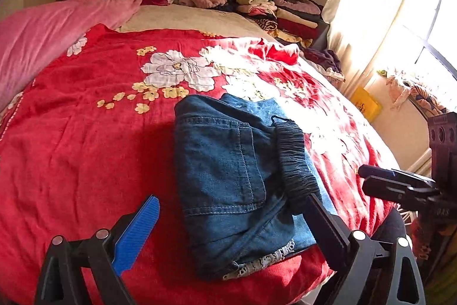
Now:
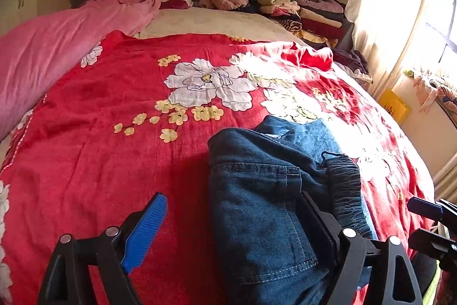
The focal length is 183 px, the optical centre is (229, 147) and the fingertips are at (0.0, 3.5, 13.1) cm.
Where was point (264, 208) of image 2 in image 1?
[218, 152]
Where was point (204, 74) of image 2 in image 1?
[176, 63]
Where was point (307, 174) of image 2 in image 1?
[256, 128]
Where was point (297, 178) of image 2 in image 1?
[247, 129]
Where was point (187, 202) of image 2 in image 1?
[156, 155]
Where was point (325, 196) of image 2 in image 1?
[272, 147]
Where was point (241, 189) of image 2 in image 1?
[200, 135]
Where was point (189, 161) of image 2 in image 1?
[158, 126]
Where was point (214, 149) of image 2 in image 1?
[178, 110]
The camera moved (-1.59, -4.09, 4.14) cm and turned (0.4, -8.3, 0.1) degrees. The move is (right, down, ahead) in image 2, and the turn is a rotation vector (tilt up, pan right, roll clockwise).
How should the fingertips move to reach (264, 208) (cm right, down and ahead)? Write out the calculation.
Match in image 1: (218, 152)
Lens distortion: small
Without the rotation = (218, 152) rotated by (-0.4, 8.3, -0.1) degrees = (245, 153)
Disparity in y = 153 - 208 = -55 px
Pixels from centre = 153 - 147 = 6 px
Depth = (focal length * move down - pixels from centre * move ahead) / disparity = (183 * (-4.09) - 6 * 4.14) / (-55) = (-748.47 - 24.84) / (-55) = -773.31 / (-55) = 14.1 cm
Right of the camera: about 2.9 cm
Down from the camera: about 5.0 cm
Offset = (right, down, depth) - fingertips = (2.9, 5.0, 14.1) - (0.0, 3.5, 13.1) = (2.9, 1.5, 1.0) cm
Between the fingers? maybe
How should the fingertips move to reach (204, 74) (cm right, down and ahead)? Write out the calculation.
Match in image 1: (176, 63)
Lens distortion: too large to triangulate
Depth by eye: about 31.2 cm
Right of the camera: about -4.4 cm
Down from the camera: about -13.2 cm
Offset = (right, down, depth) - fingertips = (-4.4, -13.2, 31.2) - (0.0, 3.5, 13.1) = (-4.4, -16.7, 18.1) cm
Between the fingers? no
